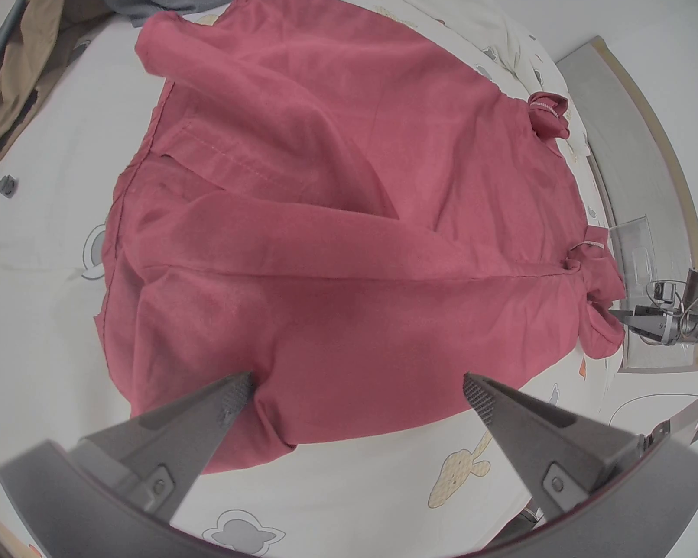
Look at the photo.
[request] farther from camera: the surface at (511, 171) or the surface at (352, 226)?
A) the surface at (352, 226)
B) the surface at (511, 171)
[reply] B) the surface at (511, 171)
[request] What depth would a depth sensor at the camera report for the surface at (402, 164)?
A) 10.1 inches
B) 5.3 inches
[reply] B) 5.3 inches
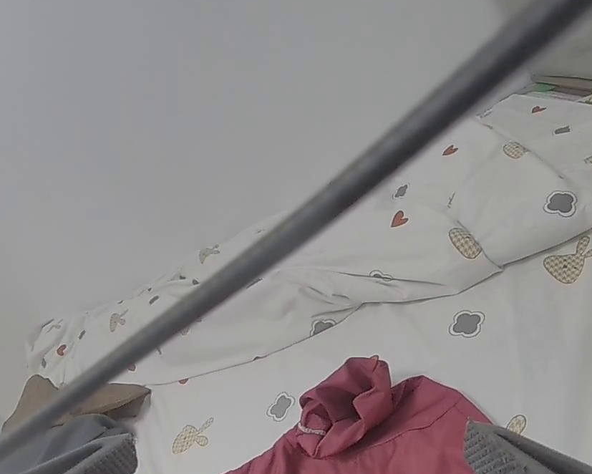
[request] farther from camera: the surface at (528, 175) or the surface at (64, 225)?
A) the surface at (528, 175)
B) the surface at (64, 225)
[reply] B) the surface at (64, 225)
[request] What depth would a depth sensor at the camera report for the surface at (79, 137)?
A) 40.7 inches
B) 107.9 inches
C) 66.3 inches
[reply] A) 40.7 inches
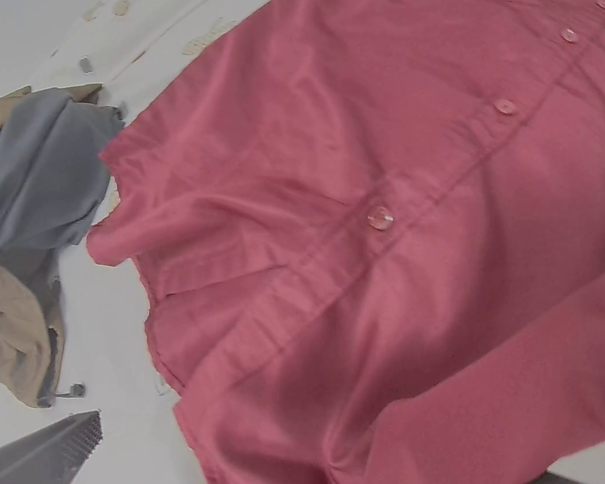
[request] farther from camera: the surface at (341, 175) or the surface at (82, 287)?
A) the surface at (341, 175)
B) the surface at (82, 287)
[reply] B) the surface at (82, 287)
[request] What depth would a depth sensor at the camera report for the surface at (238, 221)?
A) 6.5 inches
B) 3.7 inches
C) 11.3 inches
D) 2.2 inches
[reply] A) 6.5 inches
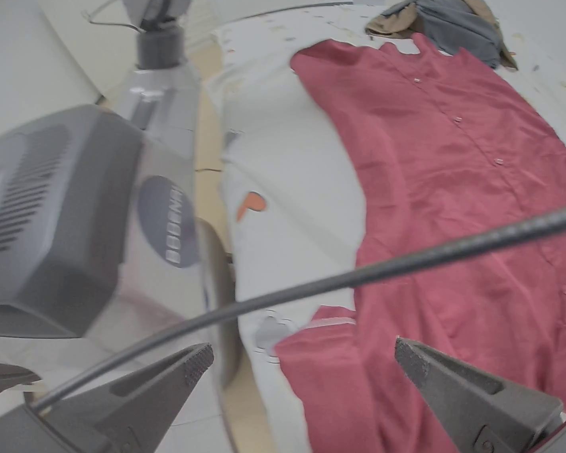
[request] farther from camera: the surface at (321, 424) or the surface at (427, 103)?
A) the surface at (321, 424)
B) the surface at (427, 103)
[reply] B) the surface at (427, 103)
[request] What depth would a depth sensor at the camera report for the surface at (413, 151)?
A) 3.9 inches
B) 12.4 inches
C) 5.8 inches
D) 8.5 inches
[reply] D) 8.5 inches
